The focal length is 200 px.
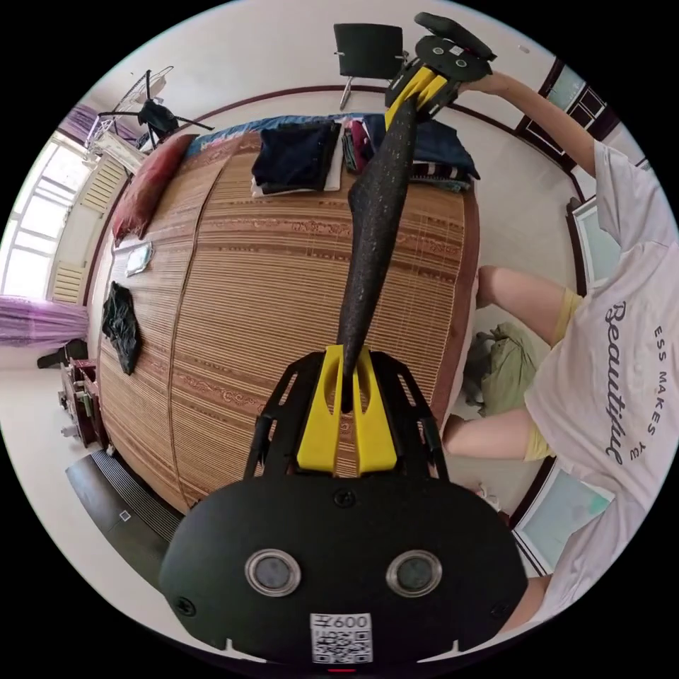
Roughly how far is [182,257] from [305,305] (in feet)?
2.558

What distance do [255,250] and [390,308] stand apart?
65.1cm

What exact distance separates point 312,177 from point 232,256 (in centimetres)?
50.6

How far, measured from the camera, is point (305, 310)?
817mm

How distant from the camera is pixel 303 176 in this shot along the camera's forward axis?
24.14 inches

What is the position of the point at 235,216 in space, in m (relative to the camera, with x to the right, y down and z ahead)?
(-0.507, -0.596, 0.730)

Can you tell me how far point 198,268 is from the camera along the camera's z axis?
81.1 centimetres

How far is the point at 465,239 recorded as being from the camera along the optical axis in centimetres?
67.0

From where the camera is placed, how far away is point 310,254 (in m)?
0.795

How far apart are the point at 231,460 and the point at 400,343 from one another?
102.6cm

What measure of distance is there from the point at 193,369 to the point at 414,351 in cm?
105.3

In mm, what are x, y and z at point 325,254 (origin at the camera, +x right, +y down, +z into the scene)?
(-83, -383, 791)

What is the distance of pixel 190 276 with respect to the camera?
32.06 inches

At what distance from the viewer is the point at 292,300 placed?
816 millimetres

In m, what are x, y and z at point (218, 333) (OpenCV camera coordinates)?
(-0.599, -0.054, 0.830)

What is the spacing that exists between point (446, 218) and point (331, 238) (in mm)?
503

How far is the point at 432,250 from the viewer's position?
698mm

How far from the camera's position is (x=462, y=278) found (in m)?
0.683
